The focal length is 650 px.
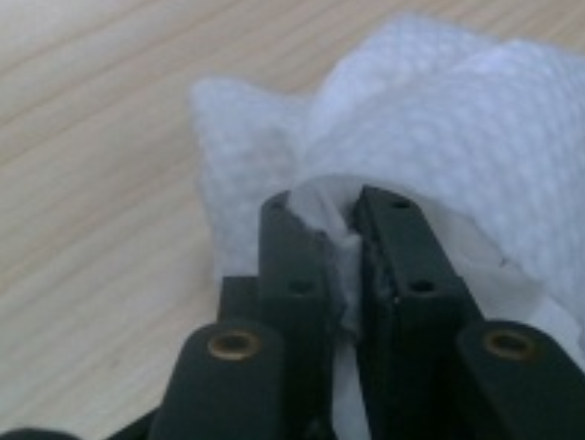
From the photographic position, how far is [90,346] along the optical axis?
0.465 ft

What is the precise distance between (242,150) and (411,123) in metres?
0.028

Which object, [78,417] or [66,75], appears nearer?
[78,417]

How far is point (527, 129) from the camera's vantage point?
0.304 feet

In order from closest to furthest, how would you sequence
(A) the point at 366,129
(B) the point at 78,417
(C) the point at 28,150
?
(A) the point at 366,129, (B) the point at 78,417, (C) the point at 28,150

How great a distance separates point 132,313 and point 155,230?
21 millimetres

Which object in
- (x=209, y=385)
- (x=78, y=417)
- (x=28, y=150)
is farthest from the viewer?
(x=28, y=150)

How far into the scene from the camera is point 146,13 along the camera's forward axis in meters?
0.182

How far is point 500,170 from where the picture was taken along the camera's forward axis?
0.293ft

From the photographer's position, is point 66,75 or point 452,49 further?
point 66,75

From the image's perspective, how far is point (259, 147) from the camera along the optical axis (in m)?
0.105

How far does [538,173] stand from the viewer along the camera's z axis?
0.300 feet

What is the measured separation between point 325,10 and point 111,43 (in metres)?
0.063

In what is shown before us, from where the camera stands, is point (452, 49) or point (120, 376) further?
point (120, 376)

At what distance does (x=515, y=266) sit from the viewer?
0.090m

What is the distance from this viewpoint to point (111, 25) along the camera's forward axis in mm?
179

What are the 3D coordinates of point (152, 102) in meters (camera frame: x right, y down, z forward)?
(-0.037, -0.031, 0.170)

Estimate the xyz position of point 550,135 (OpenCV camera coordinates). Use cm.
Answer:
(3.7, -1.2, 9.4)

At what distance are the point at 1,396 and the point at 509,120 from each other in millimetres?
114

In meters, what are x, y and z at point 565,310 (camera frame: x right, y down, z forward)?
(0.039, 0.013, 0.094)

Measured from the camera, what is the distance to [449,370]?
68 mm

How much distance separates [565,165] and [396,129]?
26 mm

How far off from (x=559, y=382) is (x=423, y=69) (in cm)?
5.5
